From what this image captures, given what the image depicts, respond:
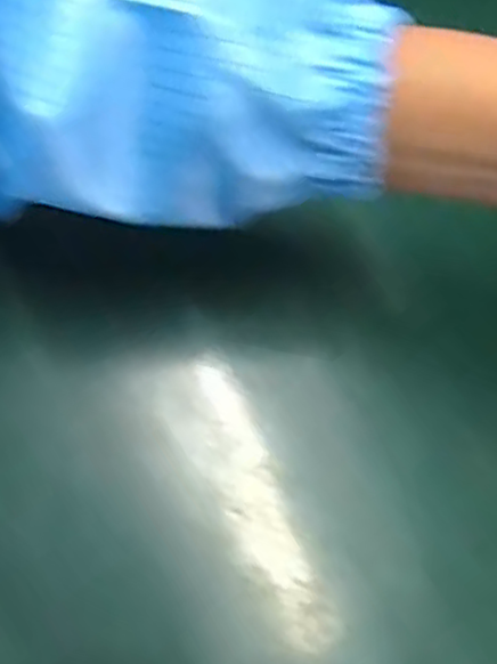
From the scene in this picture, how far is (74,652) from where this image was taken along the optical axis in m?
0.298

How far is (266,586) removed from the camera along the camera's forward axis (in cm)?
30.6

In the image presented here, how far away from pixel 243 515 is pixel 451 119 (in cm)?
17.3

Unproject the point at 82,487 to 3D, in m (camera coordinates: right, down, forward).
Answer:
(-0.065, 0.059, 0.319)

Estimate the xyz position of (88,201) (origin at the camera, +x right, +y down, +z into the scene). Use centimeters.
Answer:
(-5.1, -4.2, 24.7)

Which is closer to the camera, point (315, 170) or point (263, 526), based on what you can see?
point (315, 170)

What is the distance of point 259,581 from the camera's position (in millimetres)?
307

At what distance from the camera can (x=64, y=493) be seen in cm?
31.8

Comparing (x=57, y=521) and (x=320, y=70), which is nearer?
(x=320, y=70)

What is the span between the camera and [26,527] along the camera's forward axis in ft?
1.029

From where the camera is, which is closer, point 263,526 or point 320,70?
point 320,70

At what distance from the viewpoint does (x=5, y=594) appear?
1.003ft

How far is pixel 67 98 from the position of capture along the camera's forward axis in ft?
0.727

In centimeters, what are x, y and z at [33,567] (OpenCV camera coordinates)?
(-8.1, 8.6, 30.9)

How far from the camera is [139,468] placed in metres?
0.322

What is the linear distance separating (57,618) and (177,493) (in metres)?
0.061

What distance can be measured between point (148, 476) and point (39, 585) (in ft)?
0.181

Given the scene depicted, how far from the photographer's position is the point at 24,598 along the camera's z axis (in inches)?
12.02

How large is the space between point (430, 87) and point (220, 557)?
7.42 inches

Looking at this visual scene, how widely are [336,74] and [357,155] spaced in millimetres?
27

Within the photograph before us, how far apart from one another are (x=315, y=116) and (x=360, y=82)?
0.052 ft
